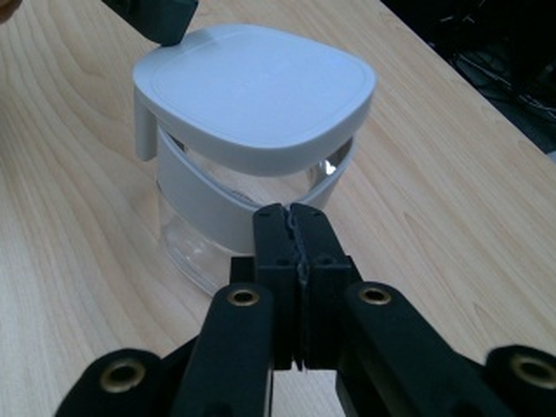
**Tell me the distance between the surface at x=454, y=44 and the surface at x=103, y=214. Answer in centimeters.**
Somewhere around 180.0 cm.

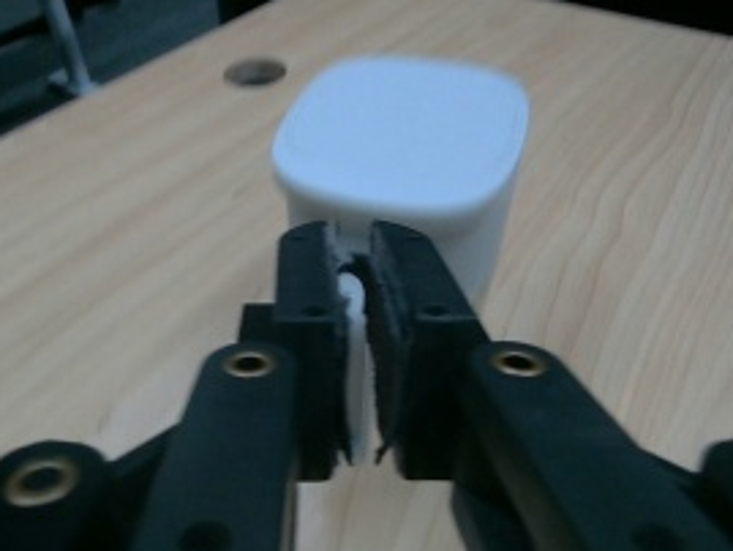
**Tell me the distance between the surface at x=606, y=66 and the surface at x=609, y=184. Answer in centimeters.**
Somewhere around 15.4 cm.

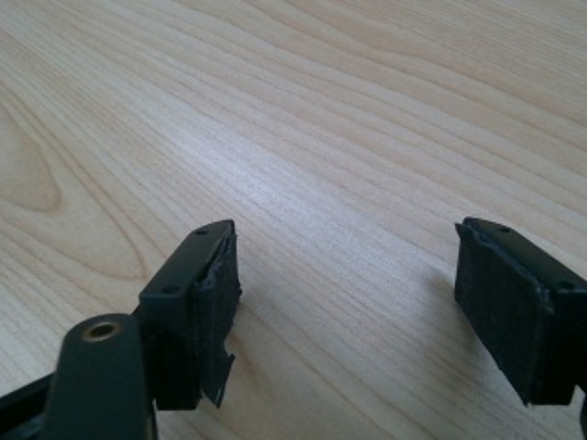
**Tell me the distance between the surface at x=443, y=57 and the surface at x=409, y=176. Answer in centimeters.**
Somewhere around 6.3 cm.

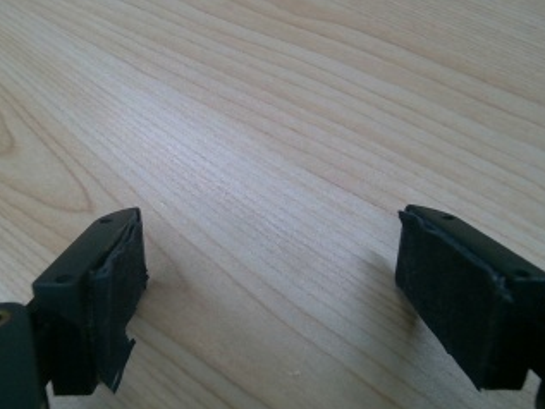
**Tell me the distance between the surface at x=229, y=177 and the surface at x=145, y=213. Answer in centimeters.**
Somewhere around 2.9 cm.

